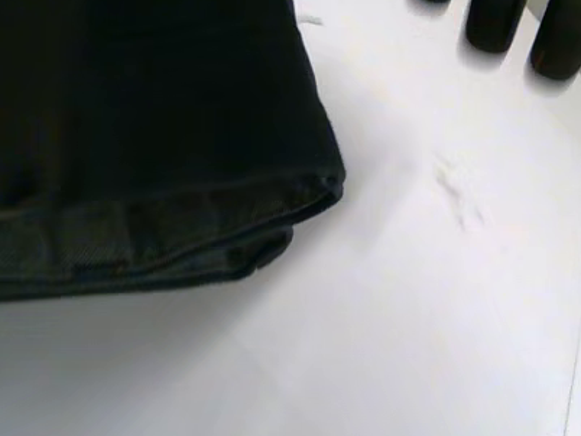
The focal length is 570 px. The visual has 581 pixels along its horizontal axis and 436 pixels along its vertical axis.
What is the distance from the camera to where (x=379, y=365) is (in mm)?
209

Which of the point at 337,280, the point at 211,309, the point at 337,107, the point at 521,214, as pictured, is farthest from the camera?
the point at 521,214

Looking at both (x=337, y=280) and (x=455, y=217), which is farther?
(x=455, y=217)

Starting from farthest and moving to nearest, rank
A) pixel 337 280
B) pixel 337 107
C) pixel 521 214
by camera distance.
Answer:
1. pixel 521 214
2. pixel 337 107
3. pixel 337 280

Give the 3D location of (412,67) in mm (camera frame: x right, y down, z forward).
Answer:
(73, -90, 329)

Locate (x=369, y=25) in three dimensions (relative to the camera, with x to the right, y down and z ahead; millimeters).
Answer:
(45, -111, 318)

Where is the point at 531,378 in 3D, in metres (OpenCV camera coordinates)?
(0.112, 0.075, 0.262)

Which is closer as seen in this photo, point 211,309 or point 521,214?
point 211,309

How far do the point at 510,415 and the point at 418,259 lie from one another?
76 millimetres

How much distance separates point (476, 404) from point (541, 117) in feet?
0.915

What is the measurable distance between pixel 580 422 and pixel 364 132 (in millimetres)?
175

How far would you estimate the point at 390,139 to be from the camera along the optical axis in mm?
279

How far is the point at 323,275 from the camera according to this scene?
0.211 metres

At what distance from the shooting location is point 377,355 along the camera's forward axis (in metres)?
0.210

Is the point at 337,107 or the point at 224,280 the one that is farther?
the point at 337,107

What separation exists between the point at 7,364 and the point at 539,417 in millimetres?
218

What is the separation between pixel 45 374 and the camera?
0.473ft

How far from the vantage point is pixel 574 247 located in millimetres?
357

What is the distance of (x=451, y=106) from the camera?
1.107 ft

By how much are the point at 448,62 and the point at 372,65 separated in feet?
0.297

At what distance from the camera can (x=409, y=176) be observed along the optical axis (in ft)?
0.900

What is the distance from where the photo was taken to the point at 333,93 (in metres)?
0.266

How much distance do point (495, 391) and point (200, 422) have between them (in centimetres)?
13.9
